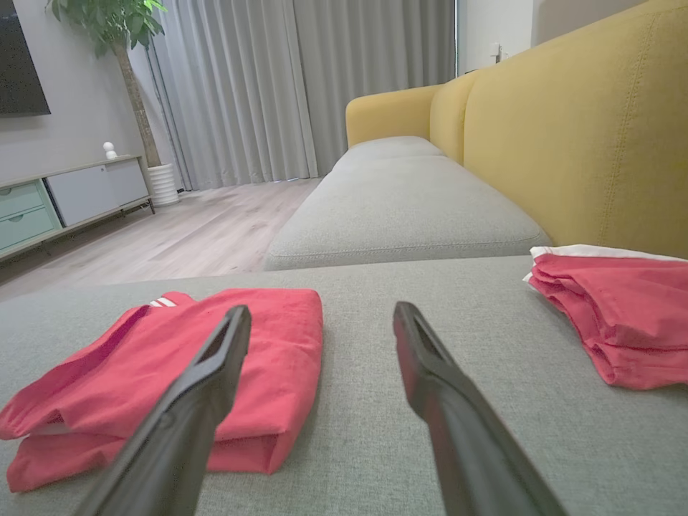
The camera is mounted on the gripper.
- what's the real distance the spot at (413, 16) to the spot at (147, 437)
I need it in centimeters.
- 386 centimeters
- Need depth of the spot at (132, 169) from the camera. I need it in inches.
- 108 inches
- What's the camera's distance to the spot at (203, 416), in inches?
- 3 inches
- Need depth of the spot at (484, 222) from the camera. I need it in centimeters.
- 68 centimeters
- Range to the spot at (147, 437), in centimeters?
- 6 centimeters
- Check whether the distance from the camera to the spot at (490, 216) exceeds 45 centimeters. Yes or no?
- yes
